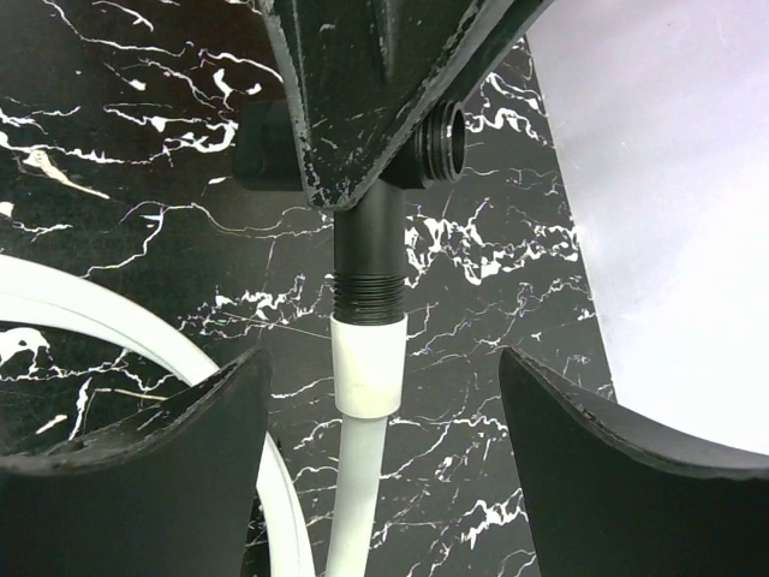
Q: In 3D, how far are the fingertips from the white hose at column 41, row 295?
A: 13.8 cm
